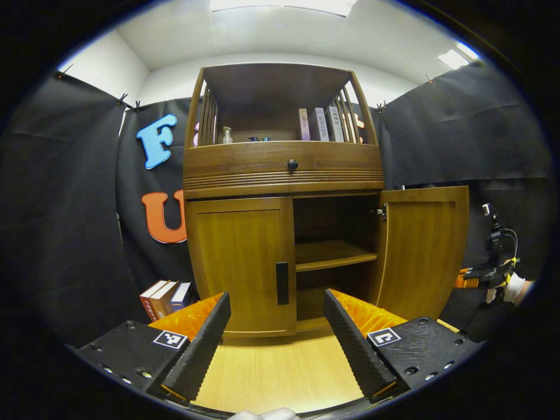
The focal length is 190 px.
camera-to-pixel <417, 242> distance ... 334 mm.
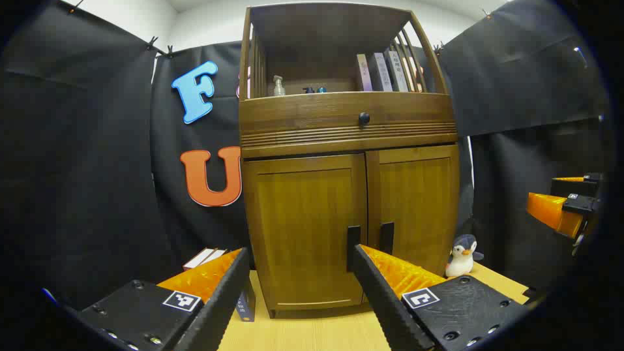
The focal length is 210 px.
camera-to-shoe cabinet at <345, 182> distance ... 436 mm.
